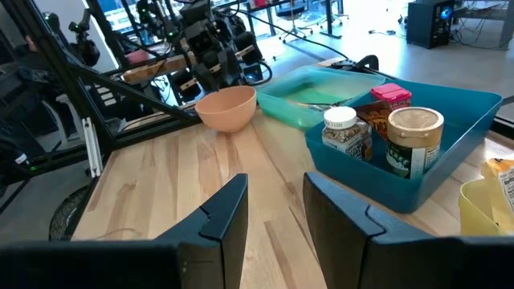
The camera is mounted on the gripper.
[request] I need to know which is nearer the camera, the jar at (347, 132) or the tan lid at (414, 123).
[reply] Should be the tan lid.
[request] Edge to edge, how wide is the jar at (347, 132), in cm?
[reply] I'd estimate 7.0 cm.
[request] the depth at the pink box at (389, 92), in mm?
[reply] The camera is 443 mm from the pink box at (389, 92).
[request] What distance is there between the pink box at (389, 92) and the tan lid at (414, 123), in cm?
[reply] Just about 15.0 cm.
